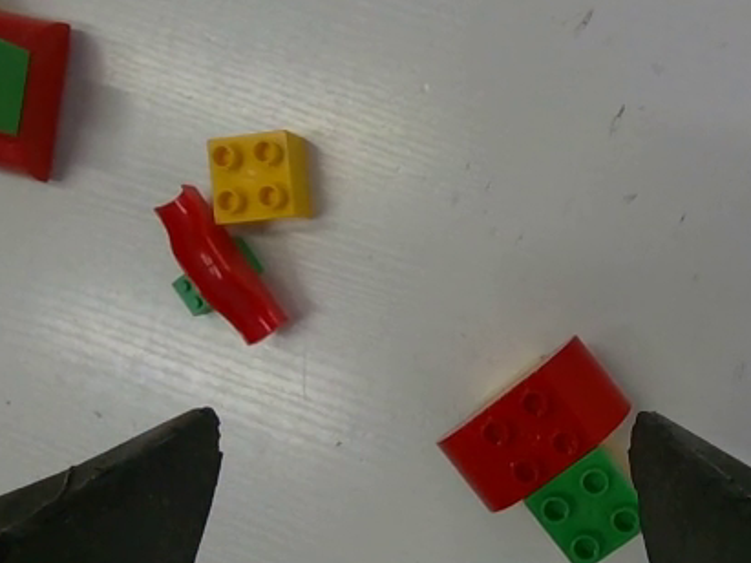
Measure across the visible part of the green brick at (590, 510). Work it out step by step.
Actual size ≈ 3.1 cm
Edge pixels: (563, 472), (617, 548)
Size in the image = √((617 − 563)² + (548 − 472)²) = 93 px
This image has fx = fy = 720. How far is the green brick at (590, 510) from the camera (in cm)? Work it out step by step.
Distance = focal length × actual size ÷ size in the image = 720 × 3.1 ÷ 93 = 24.0 cm
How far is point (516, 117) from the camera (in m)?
0.263
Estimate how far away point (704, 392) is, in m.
0.263
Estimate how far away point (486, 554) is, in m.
0.282
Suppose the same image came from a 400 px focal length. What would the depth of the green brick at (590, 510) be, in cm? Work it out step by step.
Distance = focal length × actual size ÷ size in the image = 400 × 3.1 ÷ 93 = 13.3 cm
